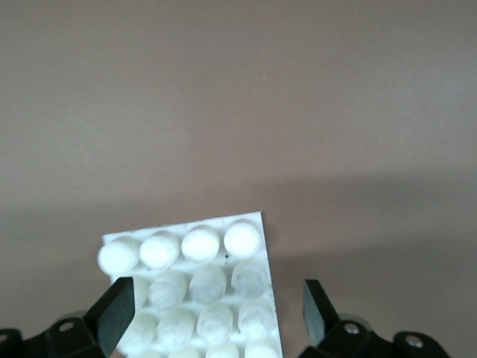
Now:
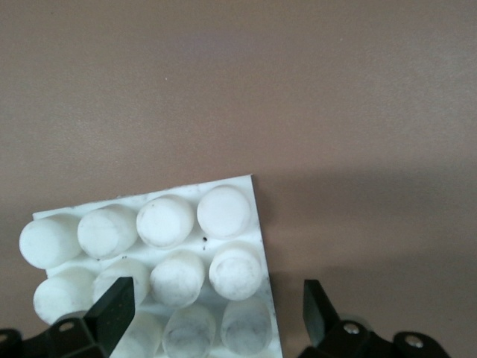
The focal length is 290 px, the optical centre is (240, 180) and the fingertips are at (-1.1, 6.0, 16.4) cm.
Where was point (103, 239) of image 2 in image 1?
[158, 257]
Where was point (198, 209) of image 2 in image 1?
[225, 237]
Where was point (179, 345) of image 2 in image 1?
[209, 331]
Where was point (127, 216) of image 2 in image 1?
[174, 241]
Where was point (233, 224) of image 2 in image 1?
[248, 248]
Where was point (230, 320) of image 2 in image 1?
[245, 314]
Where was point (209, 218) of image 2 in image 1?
[231, 243]
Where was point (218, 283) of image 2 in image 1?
[238, 288]
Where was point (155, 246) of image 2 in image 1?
[194, 262]
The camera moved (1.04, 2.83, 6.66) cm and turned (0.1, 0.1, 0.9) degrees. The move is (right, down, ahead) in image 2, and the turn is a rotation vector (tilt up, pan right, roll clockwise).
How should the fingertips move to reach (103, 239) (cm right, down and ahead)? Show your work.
Same point in image 1: (158, 257)
Lens distortion: small
Corrected for the turn = (158, 257) rotated by (-0.1, -0.1, -0.9) degrees = (159, 259)
Shift in x = 159 - 103 = 56 px
Pixels from centre = 159 - 240 = -81 px
Depth = (focal length * move right - pixels from centre * move ahead) / shift = (290 * 1.04 - (-81) * 6.66) / 56 = (301.6 - (-539.46)) / 56 = 841.06 / 56 = 15.0 cm
Right of the camera = (x - centre x) * depth / focal length = (103 - 240) * 15.0 / 290 = -7.1 cm
Down from the camera = (y - centre y) * depth / focal length = (239 - 180) * 15.0 / 290 = 3.1 cm
From the fingertips = (right, down, depth) - fingertips = (-7.1, 3.1, 15.0) - (-1.1, 6.0, 16.4) = (-6.0, -2.9, -1.4) cm
Is that point where the fingertips would close? no
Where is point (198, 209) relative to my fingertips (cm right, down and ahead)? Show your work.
Same point in image 1: (225, 237)
Lens distortion: small
Corrected for the turn = (225, 237) rotated by (-0.1, -0.1, -0.9) degrees = (225, 238)
Shift in y = 238 - 209 = 29 px
Pixels from centre = 238 - 180 = 58 px
Depth = (focal length * move down - pixels from centre * move ahead) / shift = (290 * 2.83 - 58 * 6.66) / 29 = (820.7 - 386.28) / 29 = 434.42 / 29 = 15.0 cm
Right of the camera = (x - centre x) * depth / focal length = (198 - 240) * 15.0 / 290 = -2.2 cm
Down from the camera = (y - centre y) * depth / focal length = (209 - 180) * 15.0 / 290 = 1.5 cm
From the fingertips = (right, down, depth) - fingertips = (-2.2, 1.5, 15.0) - (-1.1, 6.0, 16.4) = (-1.1, -4.5, -1.4) cm
Is that point where the fingertips would close? no
